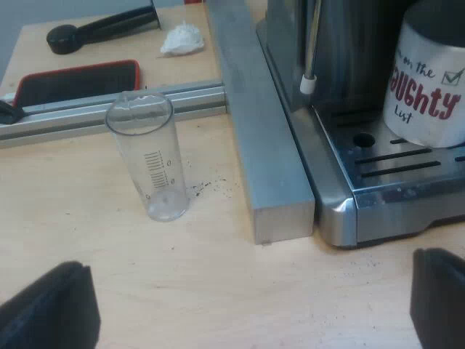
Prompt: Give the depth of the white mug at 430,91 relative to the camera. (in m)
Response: approximately 0.329 m

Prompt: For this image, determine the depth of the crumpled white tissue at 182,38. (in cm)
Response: approximately 57.3 cm

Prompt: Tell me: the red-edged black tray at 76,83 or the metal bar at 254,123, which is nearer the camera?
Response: the metal bar

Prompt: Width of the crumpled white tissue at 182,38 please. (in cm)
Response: approximately 5.2 cm

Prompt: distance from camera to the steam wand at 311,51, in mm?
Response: approximately 370 mm

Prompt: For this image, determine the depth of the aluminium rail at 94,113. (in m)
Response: approximately 0.470 m

